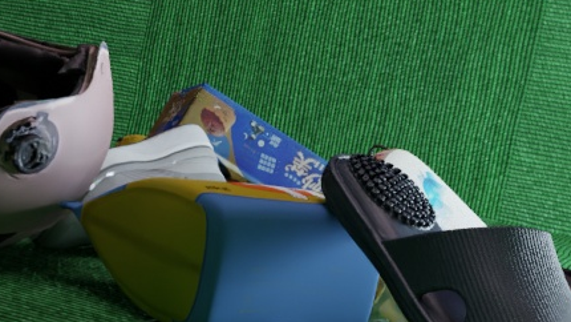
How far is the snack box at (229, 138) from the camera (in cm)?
140.0
